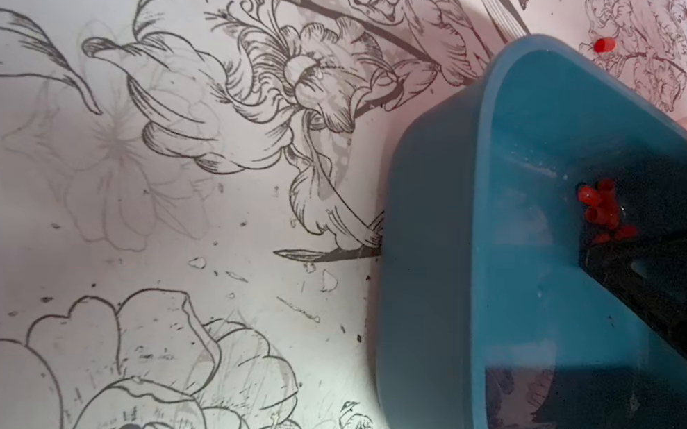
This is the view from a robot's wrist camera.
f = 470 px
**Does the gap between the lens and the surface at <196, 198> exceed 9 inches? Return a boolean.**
False

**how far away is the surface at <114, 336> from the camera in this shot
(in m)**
That's 0.143 metres.

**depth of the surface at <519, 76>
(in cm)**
17.3 centimetres or so.

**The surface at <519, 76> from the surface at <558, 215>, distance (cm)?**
My estimate is 11.3 centimetres.

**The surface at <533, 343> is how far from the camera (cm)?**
Roughly 23.5 centimetres.

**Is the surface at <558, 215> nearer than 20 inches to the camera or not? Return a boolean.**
True

